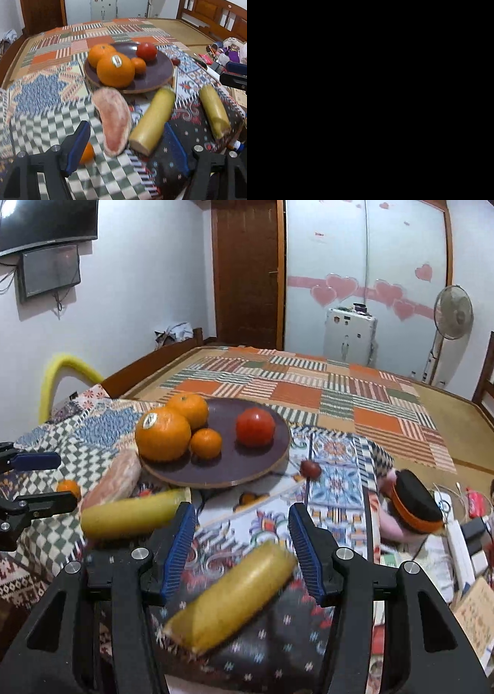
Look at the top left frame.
The distance between the lens and the plate @ 154,78 is 25.2 centimetres.
The distance between the lens and the smooth yellow cylinder @ 152,120 is 16.3 centimetres.
The distance between the lens and the spot at 27,128 is 16.8 centimetres.
The distance between the lens and the spot at 70,112 is 21.1 centimetres.
The distance between the lens and the spot at 100,125 is 19.6 centimetres.
The distance between the lens and the spot at 89,30 is 94.6 centimetres.
